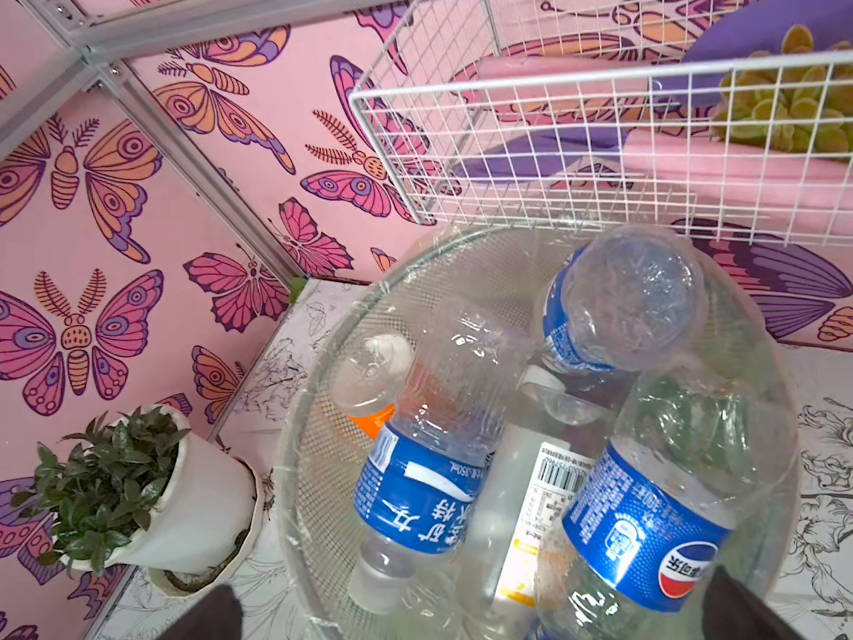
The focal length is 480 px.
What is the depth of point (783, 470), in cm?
19.1
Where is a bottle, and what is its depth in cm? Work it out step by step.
Location: (420, 481)
Edges: (376, 438), (482, 483)
Apparent span = sqrt((482 - 376)^2 + (483 - 438)^2) = 115 px
True span: about 5.9 cm
Distance = focal length * true span / apparent span = 480 * 5.9 / 115 = 24.6 cm
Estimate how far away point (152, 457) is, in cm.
49.7
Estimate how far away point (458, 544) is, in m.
0.257
